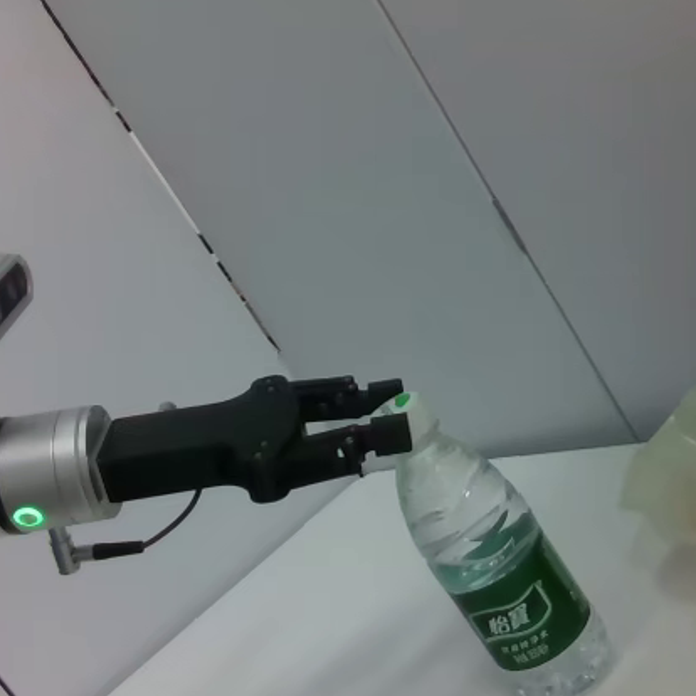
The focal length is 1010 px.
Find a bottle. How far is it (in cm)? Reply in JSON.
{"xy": [506, 572], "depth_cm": 51.1}
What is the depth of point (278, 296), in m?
1.03
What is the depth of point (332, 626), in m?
0.80
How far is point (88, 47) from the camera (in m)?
0.99
